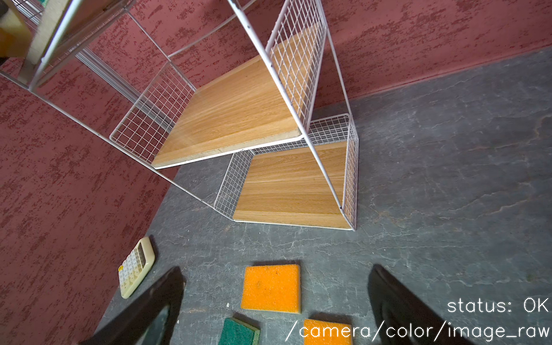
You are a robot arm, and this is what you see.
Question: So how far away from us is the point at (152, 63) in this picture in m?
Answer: 0.62 metres.

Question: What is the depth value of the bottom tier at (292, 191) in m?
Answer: 0.45 metres.

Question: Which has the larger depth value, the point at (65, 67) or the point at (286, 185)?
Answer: The point at (65, 67).

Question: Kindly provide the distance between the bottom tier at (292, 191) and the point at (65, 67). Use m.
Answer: 0.80 metres.

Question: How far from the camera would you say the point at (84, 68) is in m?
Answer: 0.65 metres.

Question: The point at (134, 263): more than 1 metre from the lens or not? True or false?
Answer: False.

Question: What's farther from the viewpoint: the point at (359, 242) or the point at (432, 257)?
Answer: The point at (359, 242).

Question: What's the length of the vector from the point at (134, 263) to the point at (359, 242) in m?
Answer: 0.66 metres.

